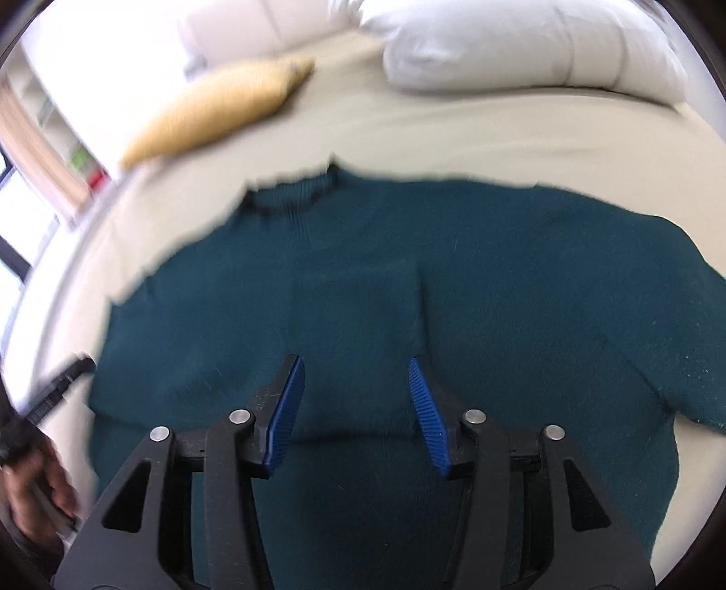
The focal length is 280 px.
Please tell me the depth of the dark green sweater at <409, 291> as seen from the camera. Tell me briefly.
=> Roughly 167 mm from the viewpoint.
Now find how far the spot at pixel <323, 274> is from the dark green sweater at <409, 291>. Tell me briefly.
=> Just about 61 mm.
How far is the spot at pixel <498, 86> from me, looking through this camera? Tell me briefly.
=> 253 mm, roughly.
